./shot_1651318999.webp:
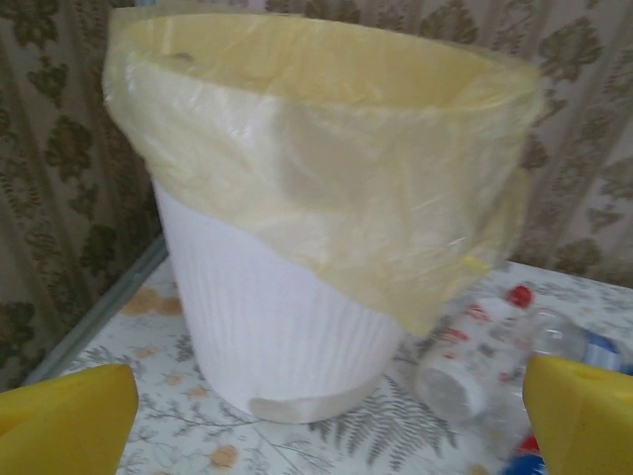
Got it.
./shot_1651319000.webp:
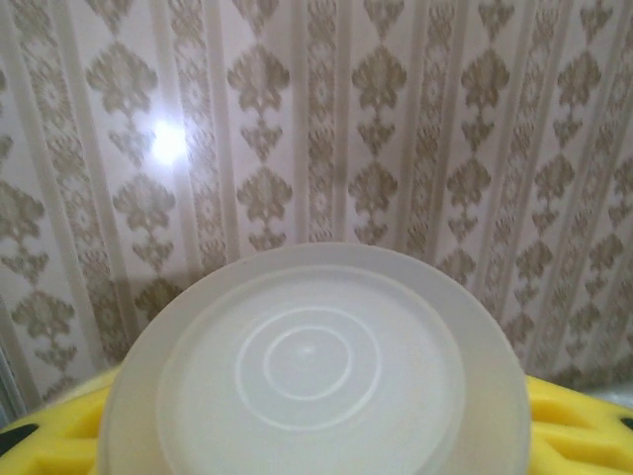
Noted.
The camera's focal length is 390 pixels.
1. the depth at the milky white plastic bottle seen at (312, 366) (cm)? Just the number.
6.9
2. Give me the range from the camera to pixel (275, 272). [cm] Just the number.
8.0
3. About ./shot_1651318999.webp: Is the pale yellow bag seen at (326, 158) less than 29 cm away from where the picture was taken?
yes
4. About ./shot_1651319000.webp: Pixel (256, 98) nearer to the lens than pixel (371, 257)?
no
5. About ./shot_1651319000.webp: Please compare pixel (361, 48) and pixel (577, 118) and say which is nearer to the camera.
pixel (361, 48)
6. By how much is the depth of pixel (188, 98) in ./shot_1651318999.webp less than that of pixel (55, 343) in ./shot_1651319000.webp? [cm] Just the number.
32.8
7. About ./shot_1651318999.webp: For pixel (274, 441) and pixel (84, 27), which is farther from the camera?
pixel (84, 27)
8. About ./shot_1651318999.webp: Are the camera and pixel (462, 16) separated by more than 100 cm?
no
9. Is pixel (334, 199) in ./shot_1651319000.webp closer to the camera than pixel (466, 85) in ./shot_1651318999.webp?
no
